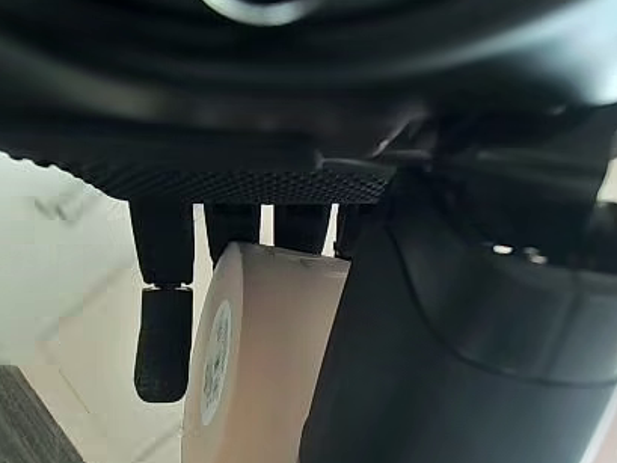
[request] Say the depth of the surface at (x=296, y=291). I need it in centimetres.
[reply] 10.0 cm
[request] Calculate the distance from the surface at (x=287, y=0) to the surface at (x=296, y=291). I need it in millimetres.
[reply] 63 mm
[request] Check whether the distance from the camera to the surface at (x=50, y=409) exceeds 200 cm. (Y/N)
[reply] N
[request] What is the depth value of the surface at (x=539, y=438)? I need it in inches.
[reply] 2.4 in
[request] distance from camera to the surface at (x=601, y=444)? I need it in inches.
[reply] 4.0 in
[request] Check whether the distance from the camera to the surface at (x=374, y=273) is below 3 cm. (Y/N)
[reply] N
